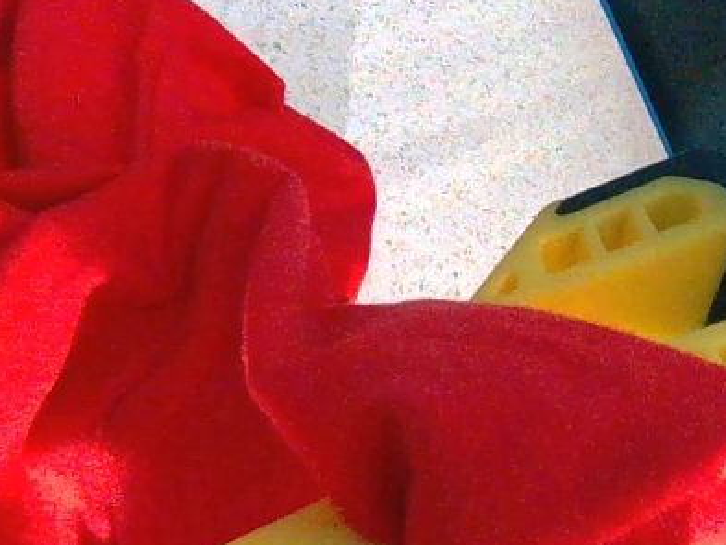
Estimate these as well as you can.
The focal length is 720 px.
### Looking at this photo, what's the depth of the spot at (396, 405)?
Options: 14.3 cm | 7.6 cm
7.6 cm

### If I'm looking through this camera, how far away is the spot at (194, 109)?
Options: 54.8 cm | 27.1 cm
27.1 cm

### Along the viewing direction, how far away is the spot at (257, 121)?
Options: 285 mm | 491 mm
285 mm

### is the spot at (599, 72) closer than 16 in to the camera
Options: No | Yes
No

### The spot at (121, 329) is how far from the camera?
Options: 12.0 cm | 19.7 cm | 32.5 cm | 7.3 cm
19.7 cm

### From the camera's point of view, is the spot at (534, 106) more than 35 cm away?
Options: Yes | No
Yes

